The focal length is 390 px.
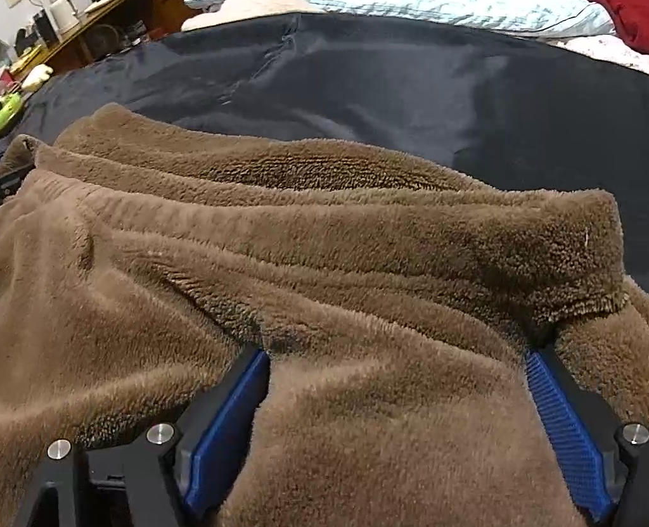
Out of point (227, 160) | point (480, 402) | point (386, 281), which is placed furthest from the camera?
point (227, 160)

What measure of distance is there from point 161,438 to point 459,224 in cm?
8.8

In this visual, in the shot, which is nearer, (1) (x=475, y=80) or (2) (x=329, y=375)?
(2) (x=329, y=375)

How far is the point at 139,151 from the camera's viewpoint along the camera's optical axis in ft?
0.592

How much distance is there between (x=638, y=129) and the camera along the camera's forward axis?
16.0cm

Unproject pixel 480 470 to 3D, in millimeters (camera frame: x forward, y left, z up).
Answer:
(68, -30, -44)

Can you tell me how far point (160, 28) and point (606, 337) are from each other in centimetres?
245.5

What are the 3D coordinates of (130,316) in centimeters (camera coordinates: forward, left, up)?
(10.8, 6.0, -1.6)

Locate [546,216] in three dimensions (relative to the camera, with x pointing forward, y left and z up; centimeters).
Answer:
(8.6, -5.5, 1.2)

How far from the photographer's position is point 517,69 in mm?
207

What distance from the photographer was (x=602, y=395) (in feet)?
0.248

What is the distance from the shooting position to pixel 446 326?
0.095 m

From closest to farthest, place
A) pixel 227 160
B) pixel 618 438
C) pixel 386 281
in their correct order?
pixel 618 438
pixel 386 281
pixel 227 160

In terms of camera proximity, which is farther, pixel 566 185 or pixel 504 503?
pixel 566 185

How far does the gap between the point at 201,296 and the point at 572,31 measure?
0.800m

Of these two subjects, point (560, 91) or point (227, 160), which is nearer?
point (227, 160)

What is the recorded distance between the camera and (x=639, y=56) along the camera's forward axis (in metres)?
0.480

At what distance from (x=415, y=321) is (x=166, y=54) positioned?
38.0cm

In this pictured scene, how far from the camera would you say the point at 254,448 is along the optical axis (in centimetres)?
8.0

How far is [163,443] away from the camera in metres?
0.071

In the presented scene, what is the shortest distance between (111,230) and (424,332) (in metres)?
0.119

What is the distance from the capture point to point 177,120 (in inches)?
10.05

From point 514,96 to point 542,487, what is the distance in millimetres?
206
